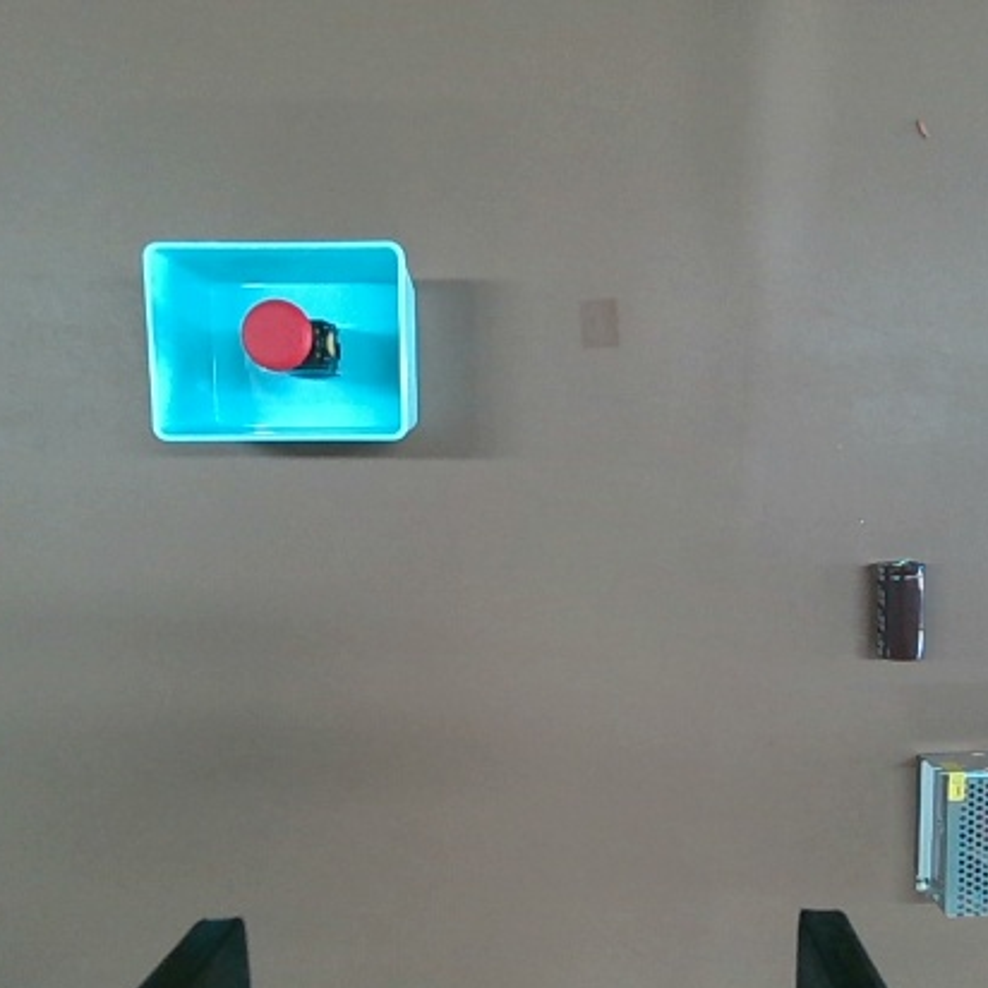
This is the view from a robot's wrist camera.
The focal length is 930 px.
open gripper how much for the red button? Approx. 3.8cm
